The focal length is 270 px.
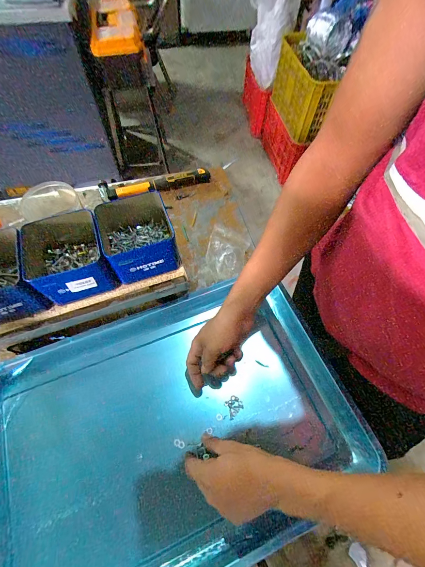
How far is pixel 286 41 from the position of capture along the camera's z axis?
1.622 m

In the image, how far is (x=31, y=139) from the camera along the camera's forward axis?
3.814 feet

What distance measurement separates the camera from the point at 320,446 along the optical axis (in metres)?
0.457

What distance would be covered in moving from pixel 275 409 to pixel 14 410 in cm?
44.8

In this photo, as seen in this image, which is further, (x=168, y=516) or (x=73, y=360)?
(x=73, y=360)

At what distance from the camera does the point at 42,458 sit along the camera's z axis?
1.493ft

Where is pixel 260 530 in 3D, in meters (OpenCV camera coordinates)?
(0.068, 0.347, 0.384)

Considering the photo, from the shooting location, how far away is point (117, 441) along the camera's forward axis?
1.586 feet

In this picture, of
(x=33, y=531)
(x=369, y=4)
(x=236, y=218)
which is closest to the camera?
(x=33, y=531)

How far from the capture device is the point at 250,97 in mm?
1865

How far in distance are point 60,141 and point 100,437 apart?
1.291m

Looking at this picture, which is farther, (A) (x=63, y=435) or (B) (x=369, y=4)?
(B) (x=369, y=4)

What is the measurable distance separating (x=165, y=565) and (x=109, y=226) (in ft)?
1.711

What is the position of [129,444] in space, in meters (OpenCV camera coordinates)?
(-0.147, 0.284, 0.483)

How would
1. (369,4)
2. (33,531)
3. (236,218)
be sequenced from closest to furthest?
(33,531)
(236,218)
(369,4)

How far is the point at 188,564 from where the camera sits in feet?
1.229

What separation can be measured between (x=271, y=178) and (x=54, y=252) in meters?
1.715

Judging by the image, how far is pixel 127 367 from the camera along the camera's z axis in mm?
510

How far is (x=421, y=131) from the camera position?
0.717ft

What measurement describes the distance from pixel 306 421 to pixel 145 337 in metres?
0.329

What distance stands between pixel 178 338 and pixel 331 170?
0.383 metres

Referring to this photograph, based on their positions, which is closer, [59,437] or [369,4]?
[59,437]

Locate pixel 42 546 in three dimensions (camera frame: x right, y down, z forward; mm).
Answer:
(-250, 386, 401)
